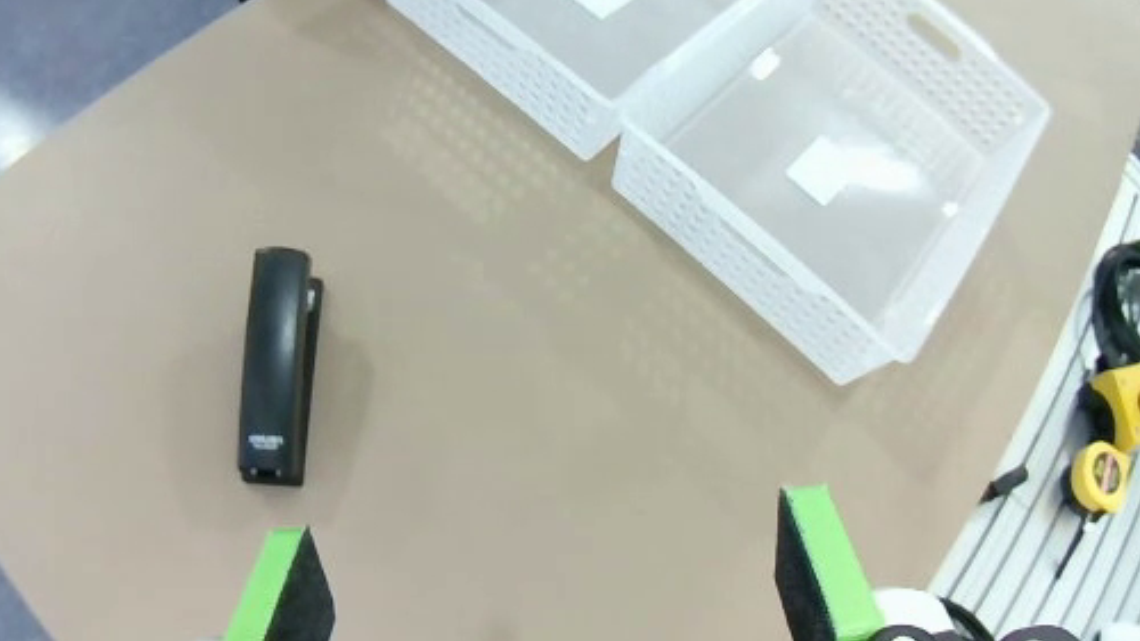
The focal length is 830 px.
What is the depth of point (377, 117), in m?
0.524
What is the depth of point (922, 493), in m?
0.451
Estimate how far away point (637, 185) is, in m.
0.495
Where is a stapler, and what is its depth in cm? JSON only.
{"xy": [277, 359], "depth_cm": 39.7}
